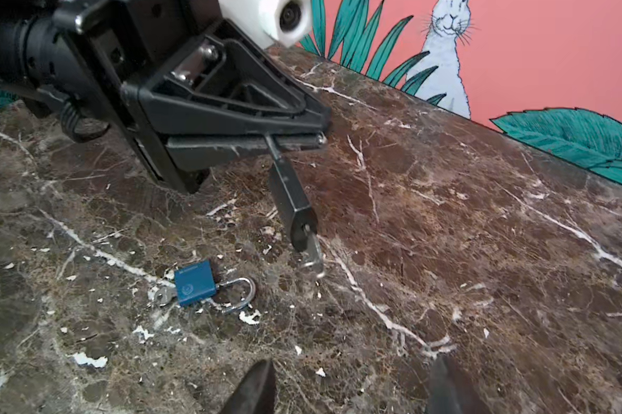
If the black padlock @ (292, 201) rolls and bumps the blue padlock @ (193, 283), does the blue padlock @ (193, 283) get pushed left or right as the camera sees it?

left

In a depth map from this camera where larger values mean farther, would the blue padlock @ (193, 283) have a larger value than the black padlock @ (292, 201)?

yes

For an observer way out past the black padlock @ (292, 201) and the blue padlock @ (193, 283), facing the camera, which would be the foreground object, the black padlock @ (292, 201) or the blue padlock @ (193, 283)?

the blue padlock

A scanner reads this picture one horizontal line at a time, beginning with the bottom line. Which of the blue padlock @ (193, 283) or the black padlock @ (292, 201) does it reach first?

the blue padlock

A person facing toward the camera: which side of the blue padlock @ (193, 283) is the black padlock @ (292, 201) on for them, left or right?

left

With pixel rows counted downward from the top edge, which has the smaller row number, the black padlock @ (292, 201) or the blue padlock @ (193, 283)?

the black padlock

